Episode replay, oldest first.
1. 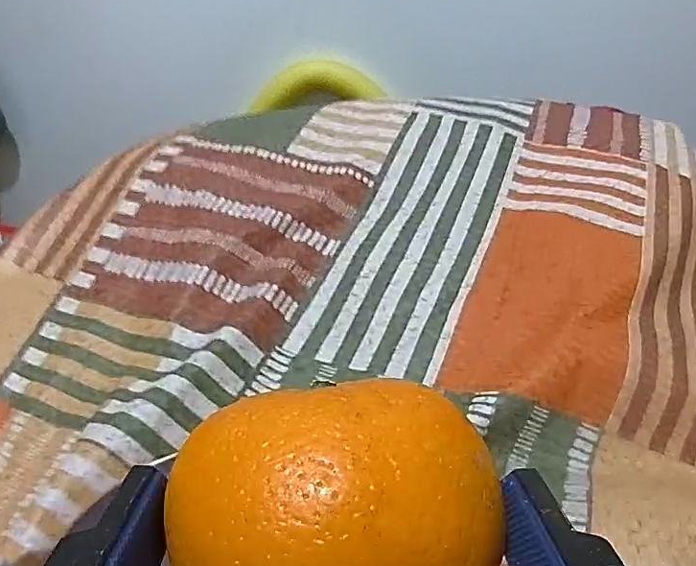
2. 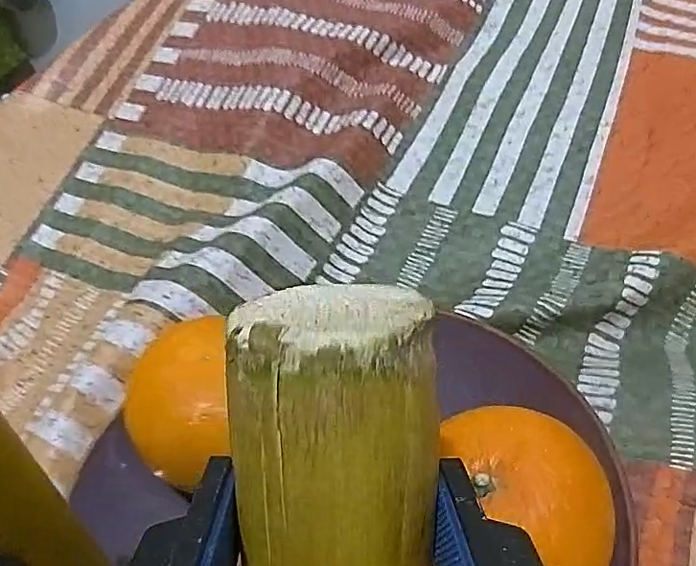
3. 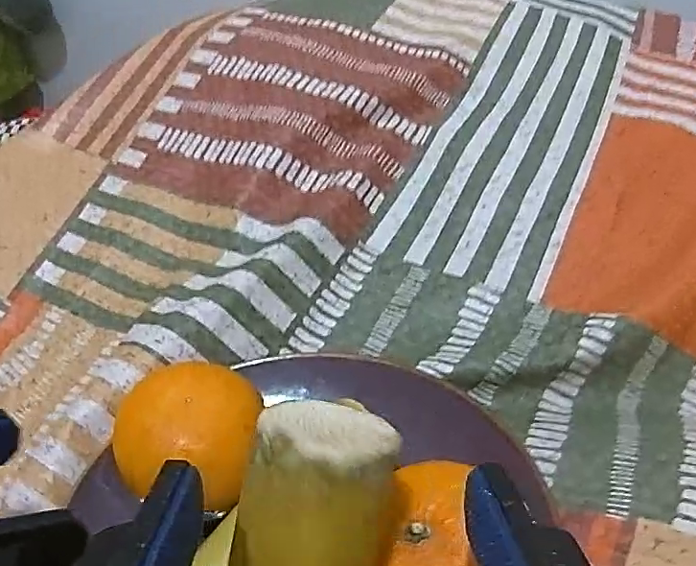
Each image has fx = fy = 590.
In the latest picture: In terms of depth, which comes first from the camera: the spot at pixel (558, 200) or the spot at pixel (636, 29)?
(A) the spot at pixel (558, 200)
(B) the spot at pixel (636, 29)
(A) the spot at pixel (558, 200)
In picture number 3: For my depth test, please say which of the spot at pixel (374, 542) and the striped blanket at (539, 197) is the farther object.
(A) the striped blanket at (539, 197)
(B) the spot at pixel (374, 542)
(A) the striped blanket at (539, 197)
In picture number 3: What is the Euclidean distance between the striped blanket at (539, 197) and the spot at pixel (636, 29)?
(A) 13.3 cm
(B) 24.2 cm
(B) 24.2 cm
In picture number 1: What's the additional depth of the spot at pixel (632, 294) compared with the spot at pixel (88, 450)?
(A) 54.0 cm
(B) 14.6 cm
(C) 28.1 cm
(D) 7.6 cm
(D) 7.6 cm
